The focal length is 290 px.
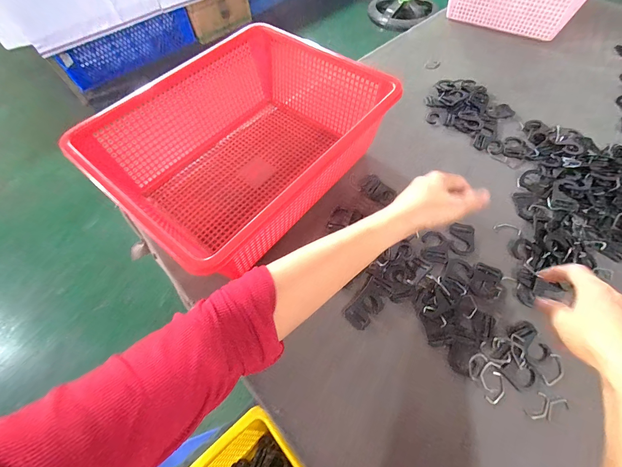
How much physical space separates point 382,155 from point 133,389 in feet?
1.568

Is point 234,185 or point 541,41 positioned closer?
point 234,185

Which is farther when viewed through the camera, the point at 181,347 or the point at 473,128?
the point at 473,128

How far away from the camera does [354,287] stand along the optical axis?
15.56 inches

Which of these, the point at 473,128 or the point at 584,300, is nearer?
the point at 584,300

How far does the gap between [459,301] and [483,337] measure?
49 millimetres

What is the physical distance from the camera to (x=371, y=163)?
1.667 ft

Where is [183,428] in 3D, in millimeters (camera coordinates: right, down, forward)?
(-93, 142, 212)

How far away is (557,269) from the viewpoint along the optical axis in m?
0.318

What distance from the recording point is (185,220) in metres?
0.470

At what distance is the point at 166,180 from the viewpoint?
516 millimetres

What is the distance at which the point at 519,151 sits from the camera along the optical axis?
1.685 feet

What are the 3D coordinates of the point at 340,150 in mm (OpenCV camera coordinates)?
(38, -105, 366)

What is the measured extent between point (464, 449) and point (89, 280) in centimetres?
136.1

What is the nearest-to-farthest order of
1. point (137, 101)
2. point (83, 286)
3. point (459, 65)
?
point (137, 101) < point (459, 65) < point (83, 286)

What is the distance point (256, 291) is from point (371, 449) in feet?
0.708

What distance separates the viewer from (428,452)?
0.305m

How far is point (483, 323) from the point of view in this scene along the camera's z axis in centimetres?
36.8

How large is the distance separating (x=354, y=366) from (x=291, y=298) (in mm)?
143

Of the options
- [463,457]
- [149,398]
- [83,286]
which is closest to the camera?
[149,398]

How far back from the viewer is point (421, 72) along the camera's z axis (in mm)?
647

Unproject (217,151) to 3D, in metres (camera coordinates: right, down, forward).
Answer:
(-0.177, -0.155, 0.548)

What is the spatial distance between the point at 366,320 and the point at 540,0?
83.1 centimetres
